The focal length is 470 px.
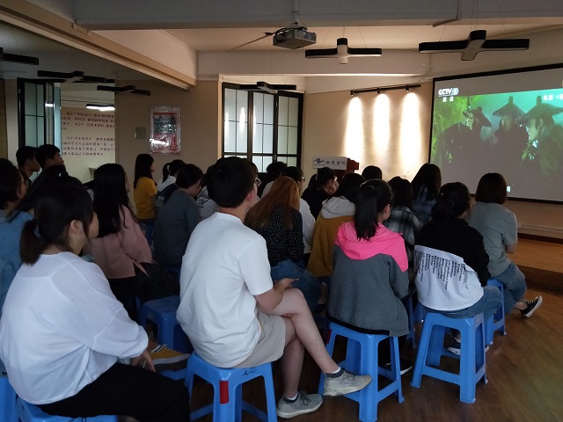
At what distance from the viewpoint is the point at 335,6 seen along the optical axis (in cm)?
436

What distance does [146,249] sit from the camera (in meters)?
2.78

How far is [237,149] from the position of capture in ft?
27.6

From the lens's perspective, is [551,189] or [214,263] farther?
[551,189]

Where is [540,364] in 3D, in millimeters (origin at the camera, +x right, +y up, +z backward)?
(1679, -995, -3021)

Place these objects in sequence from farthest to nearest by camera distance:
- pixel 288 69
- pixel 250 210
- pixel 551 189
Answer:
pixel 288 69 → pixel 551 189 → pixel 250 210

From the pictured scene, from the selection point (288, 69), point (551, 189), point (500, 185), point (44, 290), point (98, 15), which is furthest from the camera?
point (288, 69)

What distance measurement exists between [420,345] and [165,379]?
59.7 inches

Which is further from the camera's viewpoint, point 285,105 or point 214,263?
point 285,105

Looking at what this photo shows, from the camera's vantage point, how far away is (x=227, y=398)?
1.88 metres

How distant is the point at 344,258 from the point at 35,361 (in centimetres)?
143

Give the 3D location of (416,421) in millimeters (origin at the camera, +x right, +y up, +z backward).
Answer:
(677, -1057, -2338)

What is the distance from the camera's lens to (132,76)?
320 inches

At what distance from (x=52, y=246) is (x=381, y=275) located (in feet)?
4.79

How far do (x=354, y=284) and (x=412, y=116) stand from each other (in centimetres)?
565

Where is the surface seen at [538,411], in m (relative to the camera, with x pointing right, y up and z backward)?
(1.36, -1.06, -2.46)

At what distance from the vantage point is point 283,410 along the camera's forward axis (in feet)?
7.49

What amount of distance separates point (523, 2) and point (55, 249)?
14.6 feet

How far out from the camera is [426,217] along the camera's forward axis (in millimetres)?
3473

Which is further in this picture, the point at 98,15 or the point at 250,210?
the point at 98,15

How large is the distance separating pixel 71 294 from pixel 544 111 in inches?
237

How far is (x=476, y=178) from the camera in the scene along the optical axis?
6.55 m

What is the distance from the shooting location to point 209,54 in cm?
779
